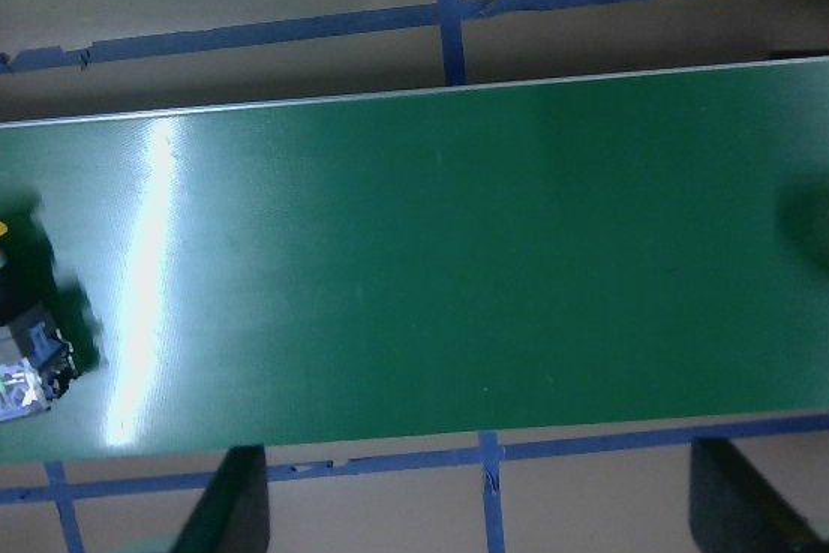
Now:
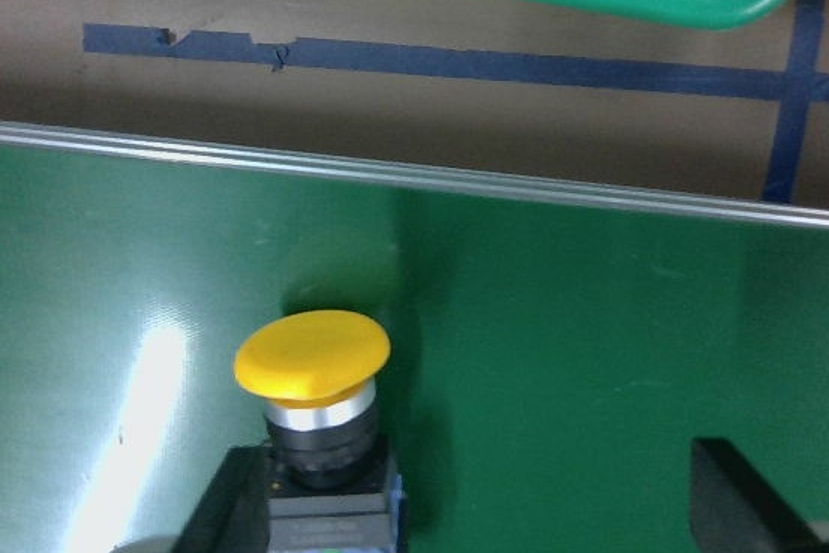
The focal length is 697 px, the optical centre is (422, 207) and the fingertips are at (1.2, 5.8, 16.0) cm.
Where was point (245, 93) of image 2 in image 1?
[59, 88]
